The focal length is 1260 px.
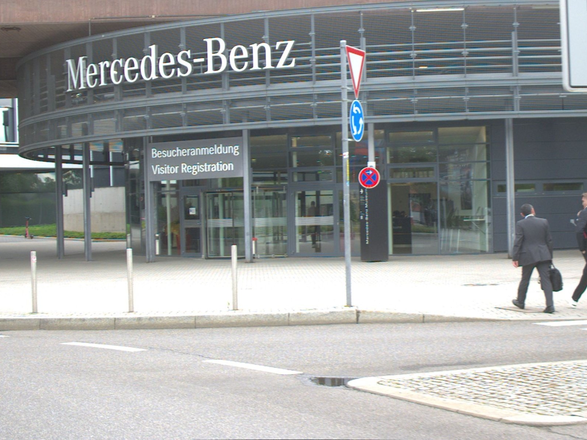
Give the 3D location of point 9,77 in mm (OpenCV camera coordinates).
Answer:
(-12569, -6272, 55590)

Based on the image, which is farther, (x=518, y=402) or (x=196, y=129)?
(x=196, y=129)

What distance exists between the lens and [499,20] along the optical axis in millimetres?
41927

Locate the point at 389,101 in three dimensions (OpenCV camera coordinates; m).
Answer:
(2.69, -3.33, 35.33)

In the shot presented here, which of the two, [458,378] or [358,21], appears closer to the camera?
[458,378]

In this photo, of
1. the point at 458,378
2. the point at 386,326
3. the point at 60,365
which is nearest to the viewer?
the point at 458,378

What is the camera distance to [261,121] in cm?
3619

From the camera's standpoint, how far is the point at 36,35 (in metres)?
42.6

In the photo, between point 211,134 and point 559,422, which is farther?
point 211,134

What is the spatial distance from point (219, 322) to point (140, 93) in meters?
22.6

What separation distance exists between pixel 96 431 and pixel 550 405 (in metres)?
3.47

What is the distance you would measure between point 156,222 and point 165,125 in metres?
3.43

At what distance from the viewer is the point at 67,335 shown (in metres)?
16.6

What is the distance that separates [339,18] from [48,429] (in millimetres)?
32817

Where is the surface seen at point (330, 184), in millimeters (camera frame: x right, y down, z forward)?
(1178, -1109, 39618)

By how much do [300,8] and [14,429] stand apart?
32273 millimetres

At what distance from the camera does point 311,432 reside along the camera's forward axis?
8.85m

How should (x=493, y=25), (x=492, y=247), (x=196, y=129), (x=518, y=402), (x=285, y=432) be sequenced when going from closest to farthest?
(x=285, y=432), (x=518, y=402), (x=196, y=129), (x=492, y=247), (x=493, y=25)

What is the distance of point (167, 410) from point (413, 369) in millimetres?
3316

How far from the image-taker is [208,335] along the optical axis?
1601 cm

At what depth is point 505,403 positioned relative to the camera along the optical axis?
988cm

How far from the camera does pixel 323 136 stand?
41.0m

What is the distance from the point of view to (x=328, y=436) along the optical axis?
28.4 feet
